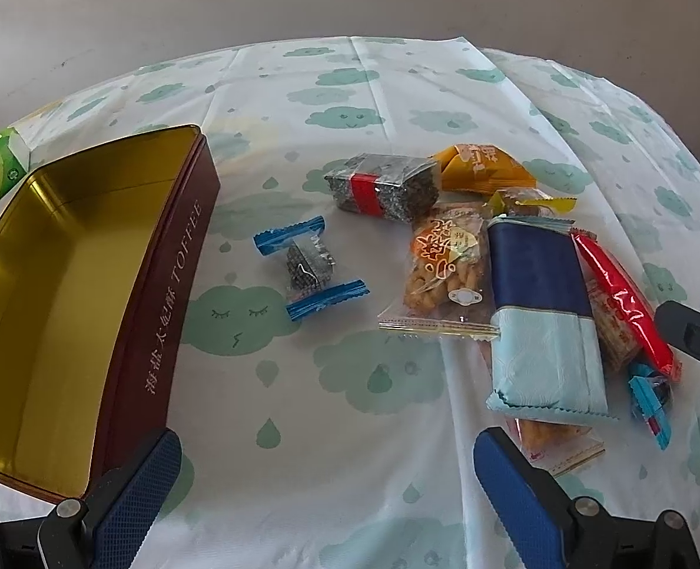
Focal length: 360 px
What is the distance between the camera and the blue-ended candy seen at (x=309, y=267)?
I'd estimate 7.2 inches.
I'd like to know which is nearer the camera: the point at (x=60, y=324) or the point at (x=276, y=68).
The nearer one is the point at (x=60, y=324).
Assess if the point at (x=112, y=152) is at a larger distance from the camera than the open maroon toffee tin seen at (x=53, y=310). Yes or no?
Yes.
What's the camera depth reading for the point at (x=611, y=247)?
It's 8.9 inches away.
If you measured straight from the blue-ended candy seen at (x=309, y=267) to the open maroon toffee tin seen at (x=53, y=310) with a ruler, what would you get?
Just about 7.3 inches.
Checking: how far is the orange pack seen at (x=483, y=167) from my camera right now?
8.7 inches from the camera.
